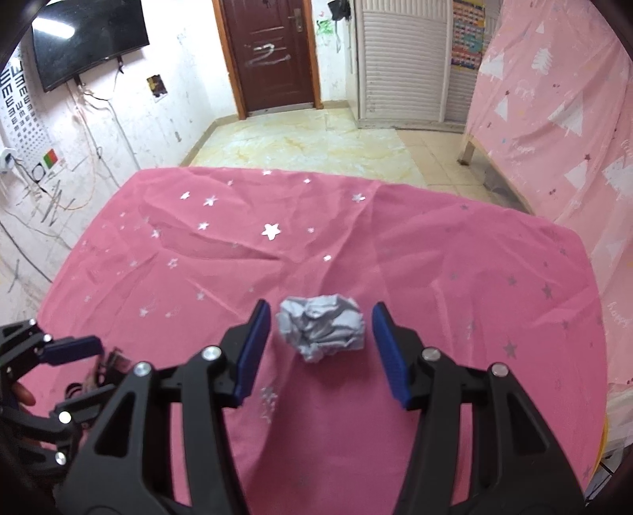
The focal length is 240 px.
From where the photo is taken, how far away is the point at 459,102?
1610mm

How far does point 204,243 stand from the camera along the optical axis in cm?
17.5

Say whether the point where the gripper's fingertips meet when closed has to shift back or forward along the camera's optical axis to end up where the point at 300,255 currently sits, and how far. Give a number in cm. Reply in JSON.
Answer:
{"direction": "forward", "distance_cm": 3.1}

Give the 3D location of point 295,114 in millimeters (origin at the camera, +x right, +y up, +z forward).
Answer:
(-258, 1374, 2209)

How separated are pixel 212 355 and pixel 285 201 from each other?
5.63 inches

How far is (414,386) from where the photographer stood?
0.07 m

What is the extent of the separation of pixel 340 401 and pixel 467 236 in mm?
141

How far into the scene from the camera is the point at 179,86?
1.51m

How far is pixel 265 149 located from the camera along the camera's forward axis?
178.8cm

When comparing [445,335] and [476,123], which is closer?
[445,335]

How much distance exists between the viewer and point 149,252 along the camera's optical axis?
0.577ft

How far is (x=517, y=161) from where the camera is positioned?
0.89 metres

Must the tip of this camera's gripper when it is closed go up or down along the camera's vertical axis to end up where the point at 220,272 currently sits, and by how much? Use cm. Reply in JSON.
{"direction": "up", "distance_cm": 2.1}

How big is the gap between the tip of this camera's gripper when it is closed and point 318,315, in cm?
2.3

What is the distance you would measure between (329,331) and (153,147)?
1866mm

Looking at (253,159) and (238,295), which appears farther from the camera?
(253,159)

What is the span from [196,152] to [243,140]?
469 mm

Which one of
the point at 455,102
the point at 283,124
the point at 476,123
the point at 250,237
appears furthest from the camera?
the point at 283,124

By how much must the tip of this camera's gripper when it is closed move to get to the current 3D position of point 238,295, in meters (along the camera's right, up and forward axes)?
(-0.053, 0.008, 0.016)

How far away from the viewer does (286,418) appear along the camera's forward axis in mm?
99

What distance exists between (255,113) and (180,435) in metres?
2.81

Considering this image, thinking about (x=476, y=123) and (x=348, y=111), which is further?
(x=348, y=111)

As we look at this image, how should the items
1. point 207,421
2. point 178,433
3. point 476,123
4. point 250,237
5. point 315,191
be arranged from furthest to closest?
1. point 476,123
2. point 315,191
3. point 250,237
4. point 178,433
5. point 207,421

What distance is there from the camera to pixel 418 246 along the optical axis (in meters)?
0.16

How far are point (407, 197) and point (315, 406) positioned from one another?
162 millimetres

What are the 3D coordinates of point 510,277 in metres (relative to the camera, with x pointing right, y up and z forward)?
(0.133, -0.020, 0.133)

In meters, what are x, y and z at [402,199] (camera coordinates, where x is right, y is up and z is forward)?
(0.065, 0.041, 0.185)
